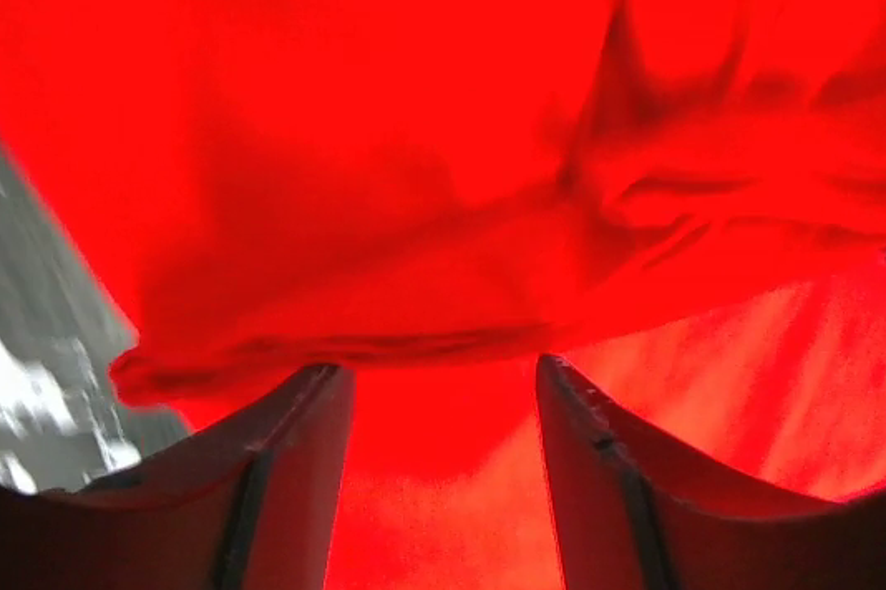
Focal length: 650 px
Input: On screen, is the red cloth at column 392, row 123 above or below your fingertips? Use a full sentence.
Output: In the photo, the red cloth at column 392, row 123 is above the fingertips.
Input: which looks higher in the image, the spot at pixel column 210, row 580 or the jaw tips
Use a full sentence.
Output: The jaw tips are higher in the image.
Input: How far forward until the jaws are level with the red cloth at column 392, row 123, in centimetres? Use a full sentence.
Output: The axial distance from the jaws to the red cloth at column 392, row 123 is 4.3 cm.
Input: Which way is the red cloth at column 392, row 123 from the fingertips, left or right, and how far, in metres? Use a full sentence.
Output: The left-right offset of the red cloth at column 392, row 123 with respect to the end effector is 0.012 m left.
